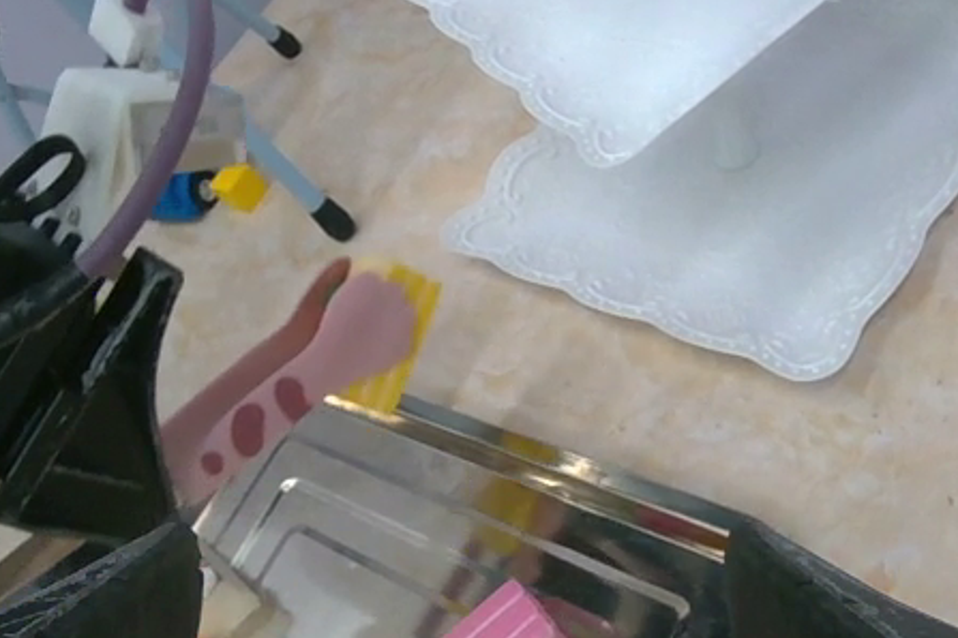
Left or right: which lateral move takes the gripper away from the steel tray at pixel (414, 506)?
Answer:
right
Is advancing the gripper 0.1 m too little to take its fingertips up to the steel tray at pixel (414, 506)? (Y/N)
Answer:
Y
